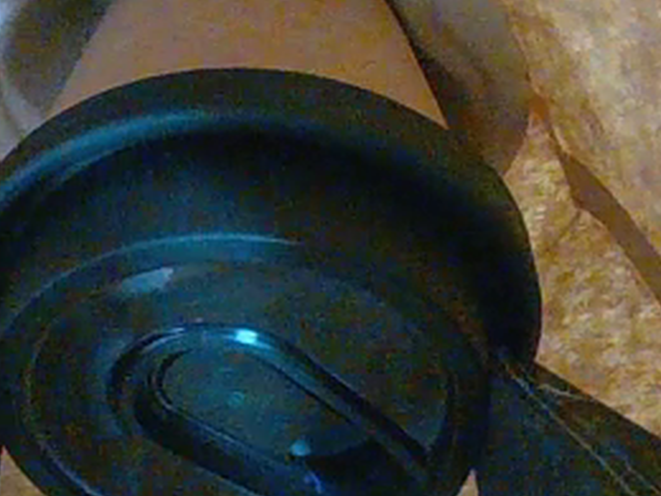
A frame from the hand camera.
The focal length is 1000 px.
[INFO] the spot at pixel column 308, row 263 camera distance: 11.4 centimetres
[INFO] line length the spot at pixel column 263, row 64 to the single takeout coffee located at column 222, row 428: 5.1 centimetres
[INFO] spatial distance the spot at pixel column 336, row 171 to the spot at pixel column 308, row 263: 1.4 centimetres
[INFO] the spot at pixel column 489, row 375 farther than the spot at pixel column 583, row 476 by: 2.7 centimetres
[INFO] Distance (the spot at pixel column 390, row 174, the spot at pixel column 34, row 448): 6.2 centimetres
